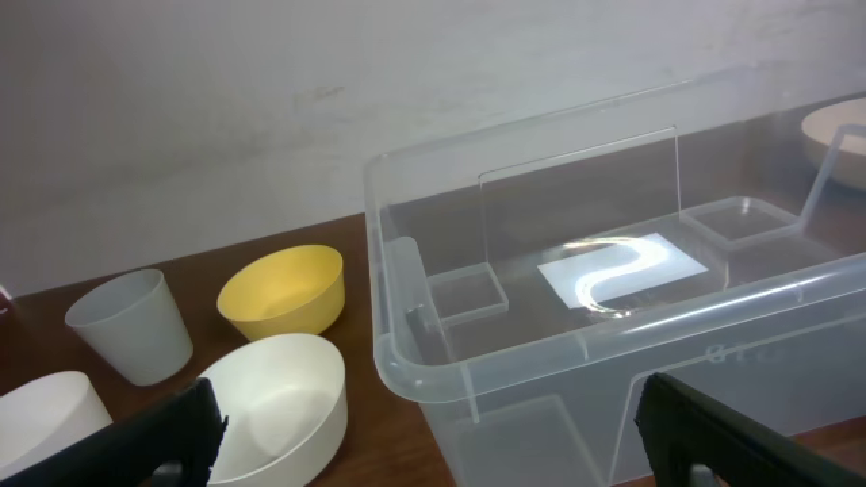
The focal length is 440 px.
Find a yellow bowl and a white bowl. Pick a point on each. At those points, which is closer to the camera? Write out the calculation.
Yellow bowl: pixel (284, 295), depth ≈ 44.6 cm
White bowl: pixel (278, 379), depth ≈ 33.9 cm
Compare the depths: 33.9 < 44.6
Closer to the camera: white bowl
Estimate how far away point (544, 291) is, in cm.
39.0
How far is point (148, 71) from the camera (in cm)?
52.8
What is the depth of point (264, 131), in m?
0.57
